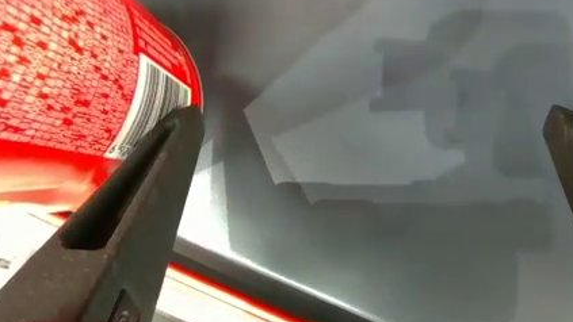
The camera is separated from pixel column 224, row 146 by one hundred fifty-one millimetres.
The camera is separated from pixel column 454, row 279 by one hundred thirty-nine millimetres.
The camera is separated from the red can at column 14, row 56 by eighty-one millimetres.
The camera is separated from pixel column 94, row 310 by seventy-three millimetres.
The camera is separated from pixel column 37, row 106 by ninety-one millimetres.
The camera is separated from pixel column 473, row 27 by one hundred forty-eight millimetres.
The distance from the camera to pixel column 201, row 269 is one hundred fifty millimetres.
